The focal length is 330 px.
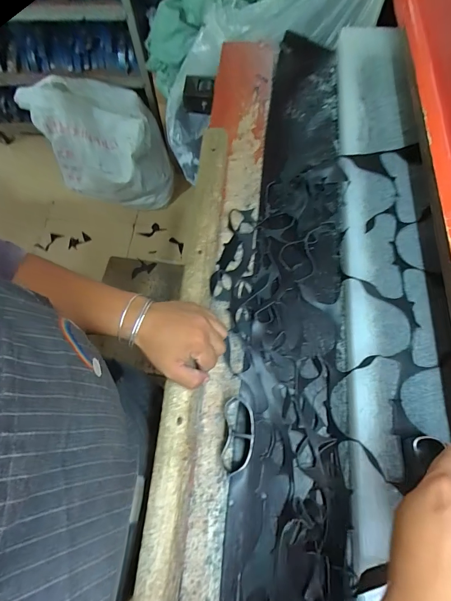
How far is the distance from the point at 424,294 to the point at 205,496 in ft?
1.273

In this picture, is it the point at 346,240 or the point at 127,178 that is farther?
the point at 127,178

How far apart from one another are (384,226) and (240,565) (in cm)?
47.9

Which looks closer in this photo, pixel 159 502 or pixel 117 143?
pixel 159 502

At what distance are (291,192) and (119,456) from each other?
18.61 inches

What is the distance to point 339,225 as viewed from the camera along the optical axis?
53.7 centimetres

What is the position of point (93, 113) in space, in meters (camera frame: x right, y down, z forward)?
(-0.528, -0.750, 1.338)

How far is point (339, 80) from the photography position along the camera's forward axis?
667mm

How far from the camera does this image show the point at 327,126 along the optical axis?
0.636 metres

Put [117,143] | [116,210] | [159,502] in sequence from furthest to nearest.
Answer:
[116,210]
[117,143]
[159,502]

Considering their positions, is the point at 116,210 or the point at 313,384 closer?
the point at 313,384

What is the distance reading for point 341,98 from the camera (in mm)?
639

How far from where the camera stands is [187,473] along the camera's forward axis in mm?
383

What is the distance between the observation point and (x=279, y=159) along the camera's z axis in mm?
591

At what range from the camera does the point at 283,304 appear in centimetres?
48.7

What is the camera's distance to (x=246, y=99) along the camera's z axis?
2.001 ft

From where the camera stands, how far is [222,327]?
0.420 m

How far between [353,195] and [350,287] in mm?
157

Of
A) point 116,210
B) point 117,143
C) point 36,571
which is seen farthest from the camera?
point 116,210

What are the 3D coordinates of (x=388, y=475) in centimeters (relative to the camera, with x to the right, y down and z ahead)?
(18.3, 19.6, 37.5)

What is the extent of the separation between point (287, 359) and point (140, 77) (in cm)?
139.0

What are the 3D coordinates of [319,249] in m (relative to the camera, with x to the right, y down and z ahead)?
(0.150, -0.080, 0.530)

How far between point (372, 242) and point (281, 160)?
0.725 feet
